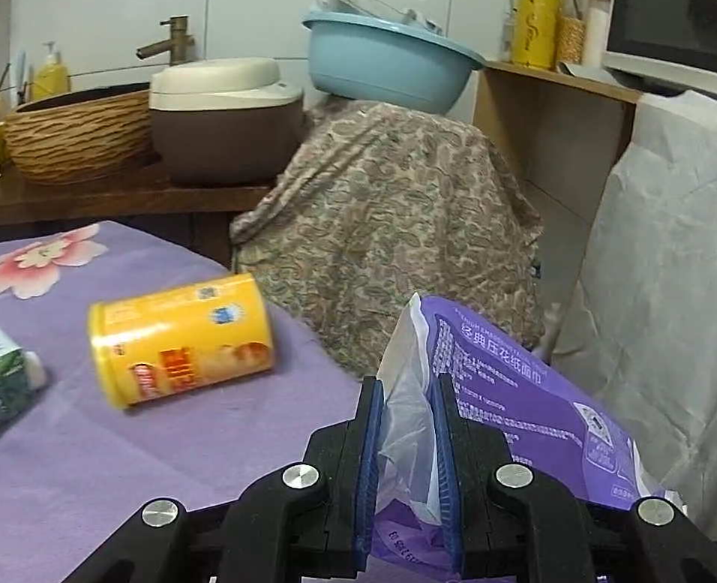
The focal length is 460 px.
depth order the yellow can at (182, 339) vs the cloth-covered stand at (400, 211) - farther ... The cloth-covered stand.
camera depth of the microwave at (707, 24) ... 42.9 cm.
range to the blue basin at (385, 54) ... 66.5 cm.
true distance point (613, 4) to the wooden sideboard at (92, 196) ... 97.6 cm.
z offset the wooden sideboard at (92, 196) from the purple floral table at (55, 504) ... 44.4 cm.
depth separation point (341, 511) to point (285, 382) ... 22.5 cm.
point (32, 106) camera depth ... 74.5 cm.
